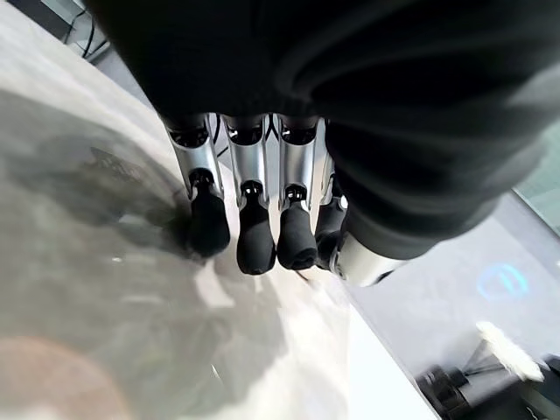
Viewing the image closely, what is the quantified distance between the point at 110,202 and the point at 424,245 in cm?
9.4

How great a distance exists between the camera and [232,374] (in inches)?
3.26

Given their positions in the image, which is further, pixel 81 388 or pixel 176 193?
pixel 176 193

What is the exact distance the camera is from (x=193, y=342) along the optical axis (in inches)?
3.06

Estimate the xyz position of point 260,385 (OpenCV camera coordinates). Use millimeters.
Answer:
(-8, 52, 90)

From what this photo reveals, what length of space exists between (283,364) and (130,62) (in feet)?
0.371

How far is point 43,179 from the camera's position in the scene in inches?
2.76

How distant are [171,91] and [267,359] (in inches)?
3.74

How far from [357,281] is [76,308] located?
85 millimetres

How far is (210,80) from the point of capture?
0.200 feet

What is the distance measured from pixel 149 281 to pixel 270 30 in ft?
0.224

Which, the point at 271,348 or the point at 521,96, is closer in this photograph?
the point at 521,96

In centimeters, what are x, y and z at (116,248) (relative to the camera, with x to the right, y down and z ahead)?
(-4.6, 0.6, 7.5)

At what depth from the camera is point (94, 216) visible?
7.7 centimetres

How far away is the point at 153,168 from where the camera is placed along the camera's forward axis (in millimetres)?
134

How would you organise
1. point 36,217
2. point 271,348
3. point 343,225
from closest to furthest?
point 36,217 < point 343,225 < point 271,348

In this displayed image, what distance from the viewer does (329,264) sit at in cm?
11.7

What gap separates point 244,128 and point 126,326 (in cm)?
8.1

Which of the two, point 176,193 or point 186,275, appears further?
point 176,193

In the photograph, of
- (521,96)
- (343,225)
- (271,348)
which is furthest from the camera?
(271,348)

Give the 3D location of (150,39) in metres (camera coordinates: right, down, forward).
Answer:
(-0.027, -0.037, 0.054)

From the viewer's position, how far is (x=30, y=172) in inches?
2.67

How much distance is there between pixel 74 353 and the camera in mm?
50
